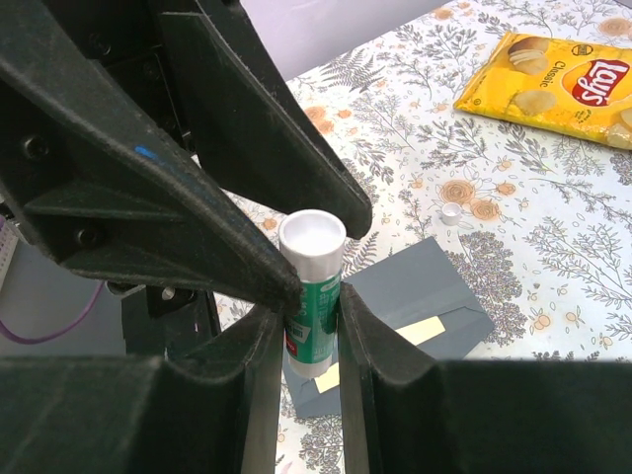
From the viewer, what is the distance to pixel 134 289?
54.6 cm

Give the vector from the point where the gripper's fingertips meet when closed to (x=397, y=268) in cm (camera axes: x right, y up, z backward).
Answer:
(9.5, -1.2, -30.1)

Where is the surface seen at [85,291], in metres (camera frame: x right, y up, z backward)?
(-0.345, -0.075, -0.574)

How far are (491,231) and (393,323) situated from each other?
15.4cm

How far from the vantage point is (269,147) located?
12.2cm

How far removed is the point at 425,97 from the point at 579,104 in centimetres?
20.0

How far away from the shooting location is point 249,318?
0.106 m

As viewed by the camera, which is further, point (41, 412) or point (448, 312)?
point (448, 312)

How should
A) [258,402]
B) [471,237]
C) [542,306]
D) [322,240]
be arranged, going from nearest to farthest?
[258,402] < [322,240] < [542,306] < [471,237]

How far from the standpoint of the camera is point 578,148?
0.463m

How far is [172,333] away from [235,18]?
450 millimetres

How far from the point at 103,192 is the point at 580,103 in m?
0.545

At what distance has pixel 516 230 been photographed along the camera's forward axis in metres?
0.432

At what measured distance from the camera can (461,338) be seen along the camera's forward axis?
389 millimetres

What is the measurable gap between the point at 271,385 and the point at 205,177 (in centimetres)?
5.5

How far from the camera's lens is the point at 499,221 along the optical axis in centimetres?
44.4

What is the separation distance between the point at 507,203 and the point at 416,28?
404 millimetres

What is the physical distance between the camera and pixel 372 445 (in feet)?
0.208

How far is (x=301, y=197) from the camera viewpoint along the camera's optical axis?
12.7 centimetres

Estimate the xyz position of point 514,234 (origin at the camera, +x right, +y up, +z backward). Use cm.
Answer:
(22.2, 0.8, -43.1)

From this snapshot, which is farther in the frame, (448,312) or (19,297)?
(19,297)

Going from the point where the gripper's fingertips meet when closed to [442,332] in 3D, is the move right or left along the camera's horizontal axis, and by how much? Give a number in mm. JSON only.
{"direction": "right", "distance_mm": 131}

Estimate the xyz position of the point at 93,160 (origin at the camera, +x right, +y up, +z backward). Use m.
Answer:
(-0.060, 0.022, -0.104)

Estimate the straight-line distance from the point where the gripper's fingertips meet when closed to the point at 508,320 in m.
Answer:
0.312

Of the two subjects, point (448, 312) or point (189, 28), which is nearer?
point (189, 28)

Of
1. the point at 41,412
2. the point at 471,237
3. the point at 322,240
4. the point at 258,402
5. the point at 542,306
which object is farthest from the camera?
the point at 471,237

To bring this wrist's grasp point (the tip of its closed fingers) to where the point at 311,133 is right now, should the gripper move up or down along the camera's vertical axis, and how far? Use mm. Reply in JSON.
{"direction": "up", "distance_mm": 51}
